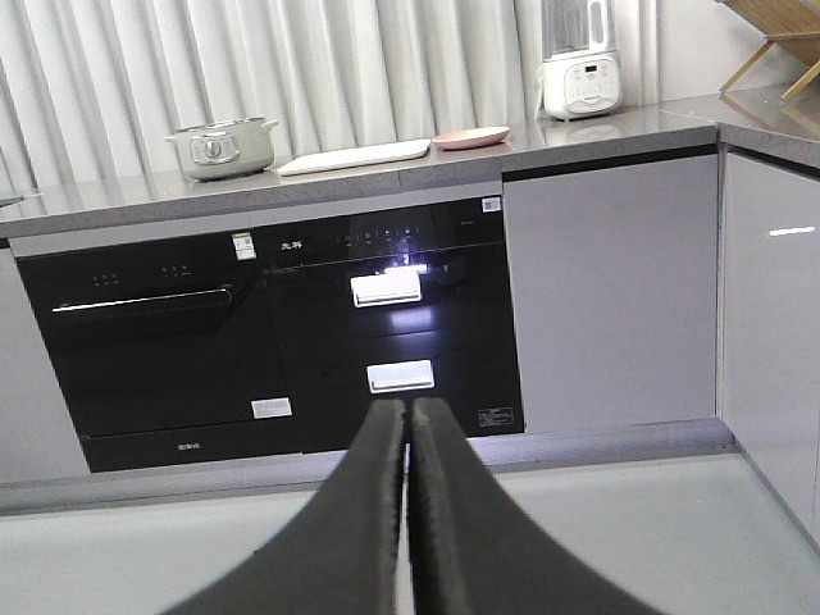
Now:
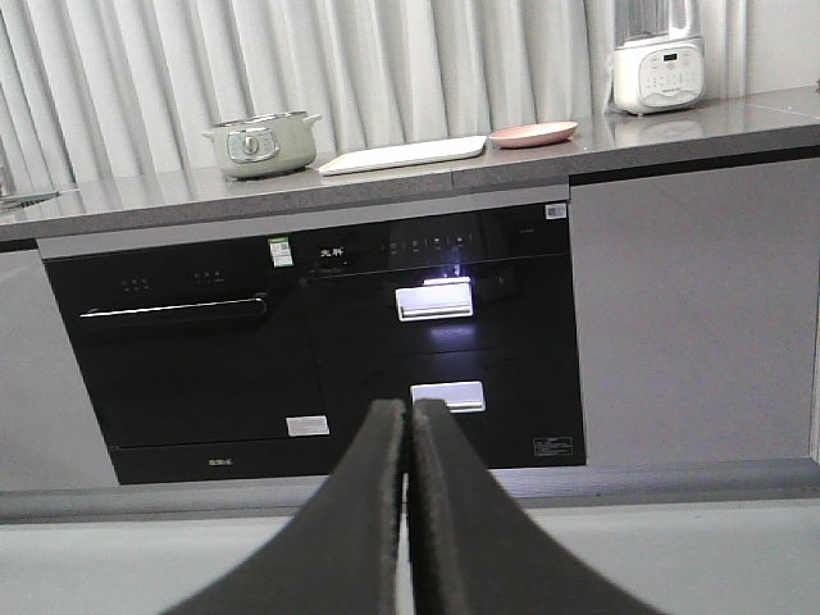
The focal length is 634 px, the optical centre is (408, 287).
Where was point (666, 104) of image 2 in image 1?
[589, 110]
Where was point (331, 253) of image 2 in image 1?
[291, 246]
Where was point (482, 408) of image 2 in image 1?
[431, 384]
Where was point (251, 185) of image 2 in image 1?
[214, 185]
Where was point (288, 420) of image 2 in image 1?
[253, 404]
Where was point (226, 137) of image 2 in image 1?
[188, 142]
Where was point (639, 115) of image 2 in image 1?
[566, 121]
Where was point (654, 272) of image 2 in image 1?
[577, 257]
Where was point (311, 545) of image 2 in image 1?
on the gripper
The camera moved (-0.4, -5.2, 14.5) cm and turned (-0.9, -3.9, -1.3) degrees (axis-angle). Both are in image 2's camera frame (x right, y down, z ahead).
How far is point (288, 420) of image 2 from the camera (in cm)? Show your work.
Match in image 1: (253, 404)
Lens distortion: small
Without the rotation = (253, 404) rotated by (0.9, 3.9, 1.3) degrees = (296, 389)
Parallax in y = 389 − 420 = -31 px
Pixels from centre = 389 − 287 = 102 px
Depth = (focal length × move down − pixels from centre × move ahead) / parallax = (634 × (-5.2) − 102 × 14.5) / (-31) = (-3296.8 − 1479) / (-31) = -4775.8 / (-31) = 154.1 cm
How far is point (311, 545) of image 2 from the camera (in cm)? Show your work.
Match in image 1: it moves with the camera, so can't triangulate
Depth by eye ≈ 7.1 cm
